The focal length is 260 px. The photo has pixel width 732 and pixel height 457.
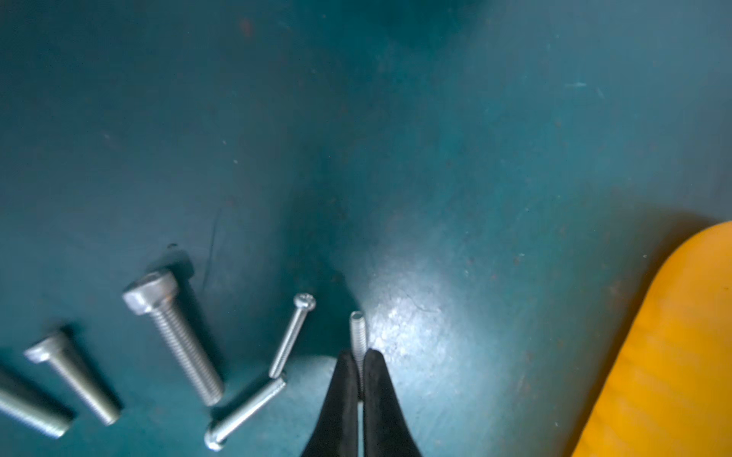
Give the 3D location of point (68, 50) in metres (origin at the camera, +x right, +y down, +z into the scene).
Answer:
(-0.079, -0.043, 0.069)

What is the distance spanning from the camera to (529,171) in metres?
0.10

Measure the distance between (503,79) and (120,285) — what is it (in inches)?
5.72

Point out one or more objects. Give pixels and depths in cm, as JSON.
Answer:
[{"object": "thin screw", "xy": [358, 336], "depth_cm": 9.7}]

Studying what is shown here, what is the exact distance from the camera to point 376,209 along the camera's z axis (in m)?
0.09

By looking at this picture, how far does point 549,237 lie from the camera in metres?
0.11

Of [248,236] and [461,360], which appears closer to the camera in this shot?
[248,236]

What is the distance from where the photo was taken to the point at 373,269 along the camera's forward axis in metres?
0.10

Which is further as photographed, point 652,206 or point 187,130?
point 652,206

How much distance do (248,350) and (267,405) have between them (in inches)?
0.97

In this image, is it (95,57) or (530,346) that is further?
(530,346)

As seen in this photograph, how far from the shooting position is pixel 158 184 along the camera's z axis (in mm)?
79

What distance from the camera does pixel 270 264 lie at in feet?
0.29

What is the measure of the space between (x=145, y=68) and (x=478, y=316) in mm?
142

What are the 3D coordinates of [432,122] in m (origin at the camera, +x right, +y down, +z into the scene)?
(0.024, -0.033, 0.090)

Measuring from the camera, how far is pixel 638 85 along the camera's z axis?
0.334 feet

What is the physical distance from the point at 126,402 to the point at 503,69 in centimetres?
17.4

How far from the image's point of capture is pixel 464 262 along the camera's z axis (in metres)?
0.10
